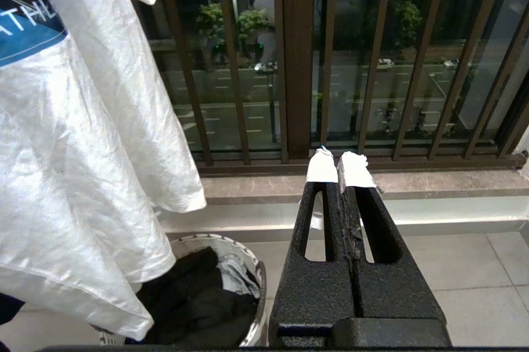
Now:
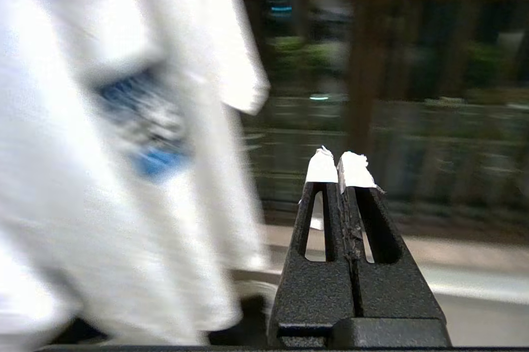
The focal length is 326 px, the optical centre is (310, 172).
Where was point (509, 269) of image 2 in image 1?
[455, 189]
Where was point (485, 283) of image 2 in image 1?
[434, 208]
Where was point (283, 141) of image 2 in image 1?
[211, 77]
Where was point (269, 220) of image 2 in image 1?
[205, 171]
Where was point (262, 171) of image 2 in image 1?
[193, 117]
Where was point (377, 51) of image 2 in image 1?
out of view
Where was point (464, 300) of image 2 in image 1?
[416, 229]
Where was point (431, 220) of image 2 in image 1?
[378, 152]
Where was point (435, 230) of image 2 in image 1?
[382, 161]
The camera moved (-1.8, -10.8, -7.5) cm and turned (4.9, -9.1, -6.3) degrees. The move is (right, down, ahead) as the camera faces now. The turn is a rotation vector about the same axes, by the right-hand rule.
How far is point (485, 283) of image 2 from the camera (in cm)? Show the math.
Same point in image 1: (434, 208)
Lens distortion: small
Corrected for the turn = (434, 208) rotated by (-4.9, 9.1, 6.3) degrees = (493, 258)
Disparity in y = 258 - 283 = -25 px
Pixels from centre = 258 - 172 = 86 px
Depth = (focal length × move down - pixels from centre × move ahead) / disparity = (326 × (-10.8) - 86 × (-7.5)) / (-25) = (-3520.8 - (-645)) / (-25) = -2875.8 / (-25) = 115.0 cm
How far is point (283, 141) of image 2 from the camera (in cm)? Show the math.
Same point in image 1: (211, 77)
Lens distortion: small
Corrected for the turn = (211, 77) rotated by (-4.9, 9.1, 6.3) degrees = (276, 102)
Disparity in y = 102 - 141 = -39 px
Pixels from centre = 102 - 172 = -70 px
Depth = (focal length × move down - pixels from centre × move ahead) / disparity = (326 × (-10.8) - (-70) × (-7.5)) / (-39) = (-3520.8 - 525) / (-39) = -4045.8 / (-39) = 103.7 cm
